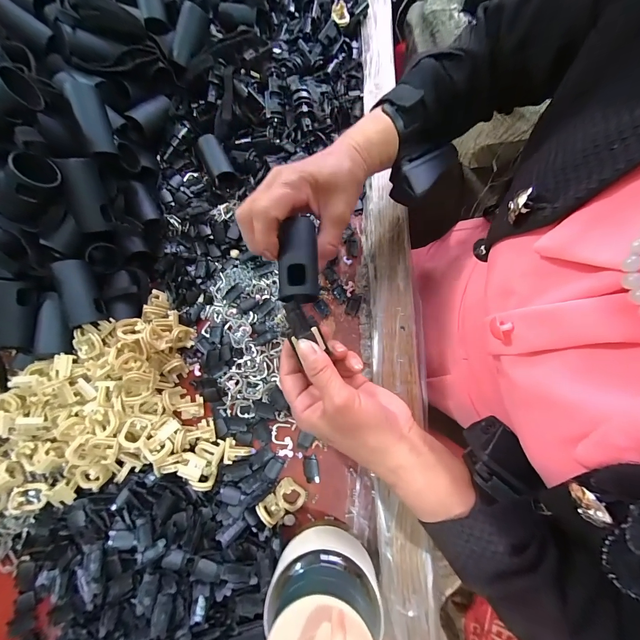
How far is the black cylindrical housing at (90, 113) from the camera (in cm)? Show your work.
Edge pixels: (72, 72), (108, 154)
Real size ≈ 8.5 cm
Size in pixels = √((108 - 72)² + (154 - 72)²) = 90 px
Focal length ≈ 300 px
Depth = focal length × real size / size in pixels = 300 × 8.5 / 90 = 28.3 cm
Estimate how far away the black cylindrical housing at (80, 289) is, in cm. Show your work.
Edge pixels: (67, 259), (88, 323)
Real size ≈ 6.4 cm
Size in pixels = √((88 - 67)² + (323 - 259)²) = 67 px
Depth = focal length × real size / size in pixels = 300 × 6.4 / 67 = 28.7 cm
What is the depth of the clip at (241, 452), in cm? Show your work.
Edge pixels: (223, 451), (255, 451)
Real size ≈ 3.0 cm
Size in pixels = 255 - 223 = 32 px
Depth = focal length × real size / size in pixels = 300 × 3.0 / 32 = 28.1 cm
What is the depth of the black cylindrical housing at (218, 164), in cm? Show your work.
Edge pixels: (202, 135), (229, 188)
Real size ≈ 7.3 cm
Size in pixels = √((229 - 202)² + (188 - 135)²) = 59 px
Depth = focal length × real size / size in pixels = 300 × 7.3 / 59 = 37.1 cm
